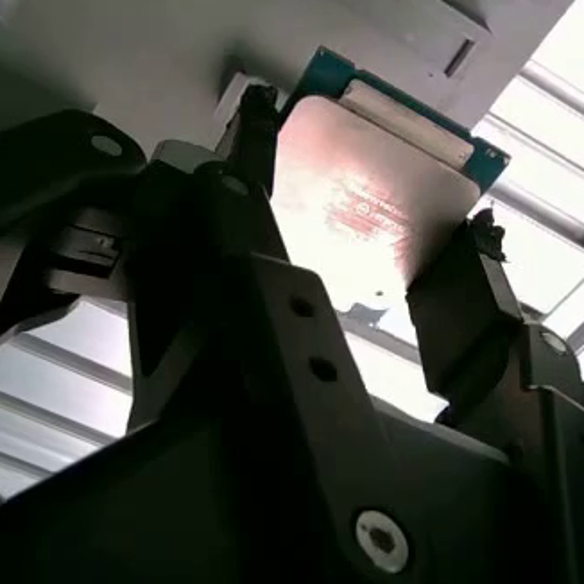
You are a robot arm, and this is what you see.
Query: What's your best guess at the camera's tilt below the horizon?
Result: ~50 degrees
